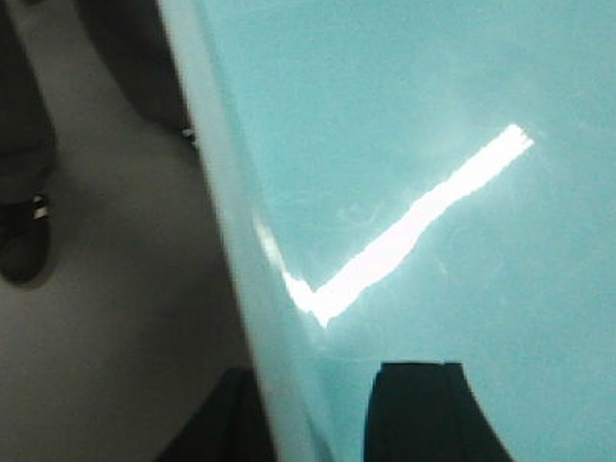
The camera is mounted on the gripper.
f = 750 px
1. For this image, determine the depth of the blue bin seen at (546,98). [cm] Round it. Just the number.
20
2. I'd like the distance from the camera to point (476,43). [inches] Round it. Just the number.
8
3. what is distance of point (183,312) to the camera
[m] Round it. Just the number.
1.27
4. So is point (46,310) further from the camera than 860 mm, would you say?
yep
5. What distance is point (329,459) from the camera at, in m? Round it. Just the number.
0.10
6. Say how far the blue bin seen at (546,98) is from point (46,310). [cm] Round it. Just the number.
119
